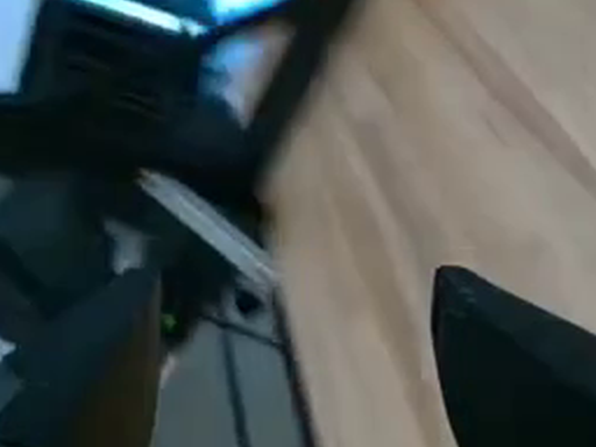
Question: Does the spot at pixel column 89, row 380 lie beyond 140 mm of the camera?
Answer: no

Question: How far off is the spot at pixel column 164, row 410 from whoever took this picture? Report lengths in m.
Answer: about 3.034 m

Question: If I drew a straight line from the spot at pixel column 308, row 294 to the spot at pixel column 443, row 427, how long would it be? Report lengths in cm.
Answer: about 18.9 cm

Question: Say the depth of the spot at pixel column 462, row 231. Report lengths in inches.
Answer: about 17.5 in

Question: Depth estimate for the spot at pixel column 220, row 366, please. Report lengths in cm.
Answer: about 261.7 cm

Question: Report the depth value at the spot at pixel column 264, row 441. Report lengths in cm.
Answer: about 220.4 cm

